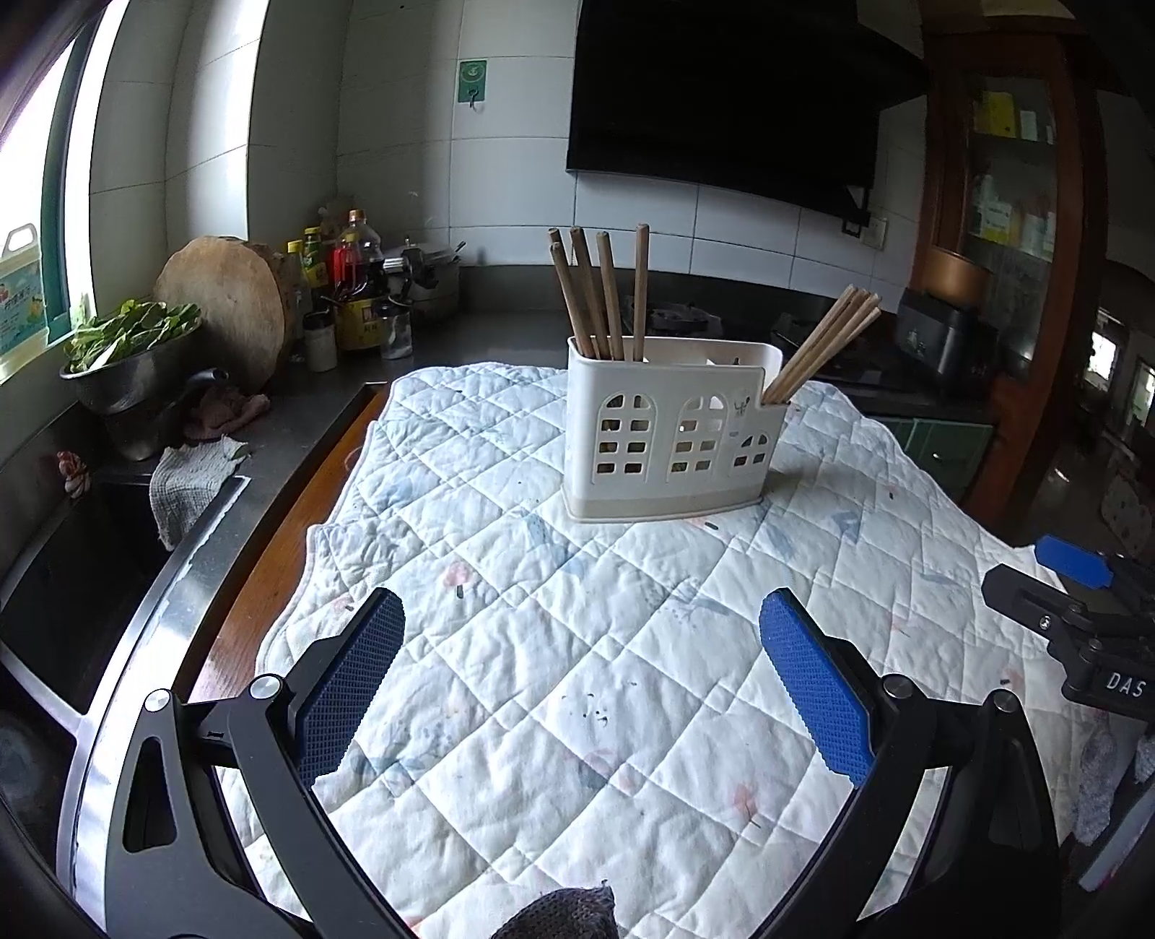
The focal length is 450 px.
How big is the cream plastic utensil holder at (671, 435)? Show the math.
True size ~ 15.7 cm
Opposite edges: (675, 338), (675, 517)
Size in the image = 517 - 338 = 179 px
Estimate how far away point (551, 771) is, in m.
0.20
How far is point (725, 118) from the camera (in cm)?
82.8
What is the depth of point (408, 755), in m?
0.19
